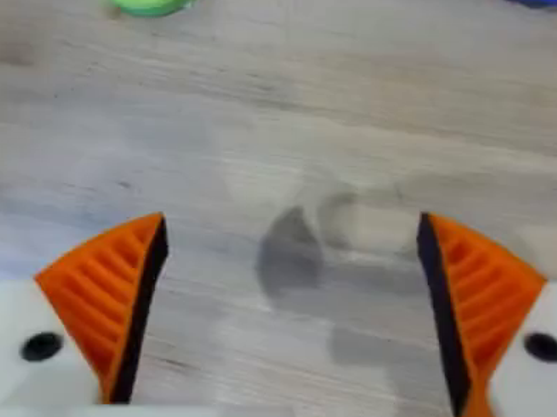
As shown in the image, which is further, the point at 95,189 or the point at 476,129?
the point at 95,189

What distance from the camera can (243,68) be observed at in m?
0.38

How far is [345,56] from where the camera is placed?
36.6 centimetres

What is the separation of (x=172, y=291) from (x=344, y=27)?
0.23 meters

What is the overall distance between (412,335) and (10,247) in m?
0.32

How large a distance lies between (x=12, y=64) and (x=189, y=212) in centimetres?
18.4

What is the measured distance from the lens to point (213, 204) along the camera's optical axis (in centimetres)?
38.4

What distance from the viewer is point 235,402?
38.6cm

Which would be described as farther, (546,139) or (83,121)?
(83,121)

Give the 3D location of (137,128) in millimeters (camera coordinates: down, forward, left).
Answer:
(-60, 393, 106)

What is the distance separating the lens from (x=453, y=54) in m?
0.35

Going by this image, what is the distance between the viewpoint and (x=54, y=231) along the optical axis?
0.41 meters

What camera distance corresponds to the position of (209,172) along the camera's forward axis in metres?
0.38

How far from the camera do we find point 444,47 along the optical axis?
35.5cm

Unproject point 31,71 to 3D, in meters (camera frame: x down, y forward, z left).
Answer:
(-0.106, 0.405, 0.191)

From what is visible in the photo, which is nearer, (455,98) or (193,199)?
(455,98)

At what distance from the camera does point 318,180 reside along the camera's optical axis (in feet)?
1.22

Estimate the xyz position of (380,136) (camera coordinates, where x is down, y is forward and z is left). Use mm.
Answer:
(-50, 363, -71)

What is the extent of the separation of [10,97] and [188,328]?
22.8cm

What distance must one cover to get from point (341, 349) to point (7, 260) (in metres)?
0.27

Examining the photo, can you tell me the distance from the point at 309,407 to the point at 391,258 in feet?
0.41
